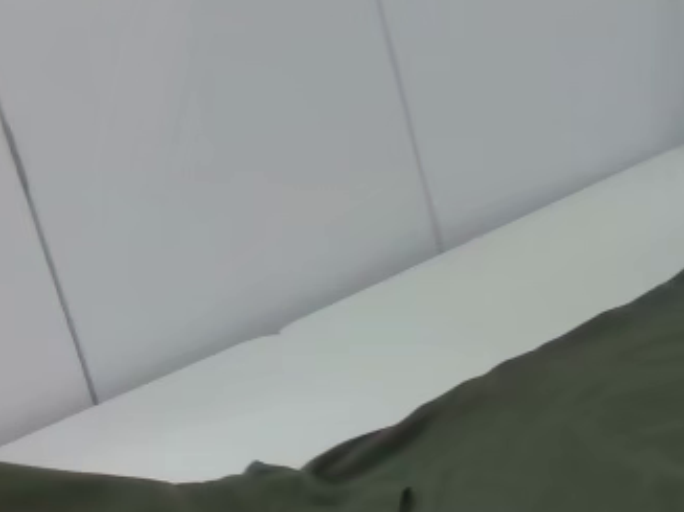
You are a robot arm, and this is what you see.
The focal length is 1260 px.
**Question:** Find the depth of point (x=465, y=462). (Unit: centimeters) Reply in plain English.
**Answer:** Looking through the camera, point (x=465, y=462) is about 65 cm away.

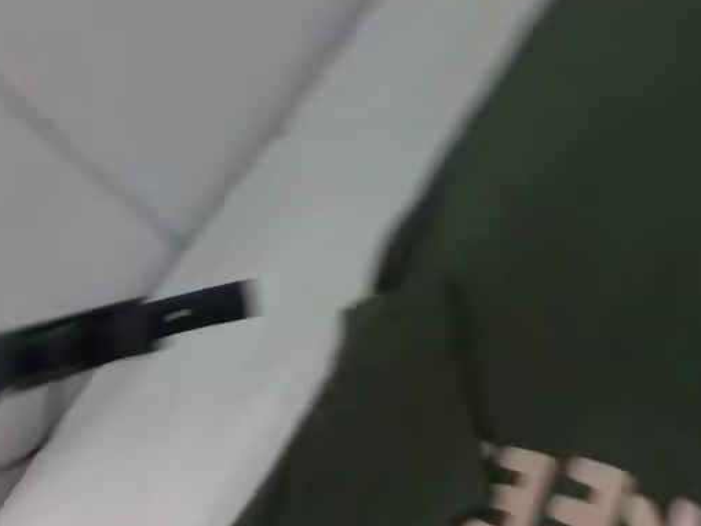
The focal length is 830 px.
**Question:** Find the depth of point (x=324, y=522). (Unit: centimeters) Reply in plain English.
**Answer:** Looking through the camera, point (x=324, y=522) is about 48 cm away.

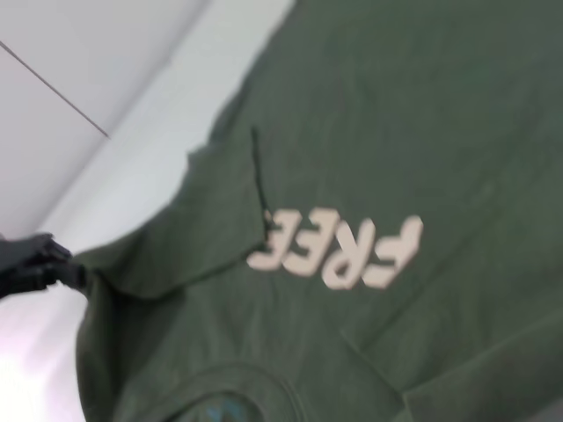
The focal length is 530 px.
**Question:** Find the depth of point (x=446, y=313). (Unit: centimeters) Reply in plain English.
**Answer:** Looking through the camera, point (x=446, y=313) is about 29 cm away.

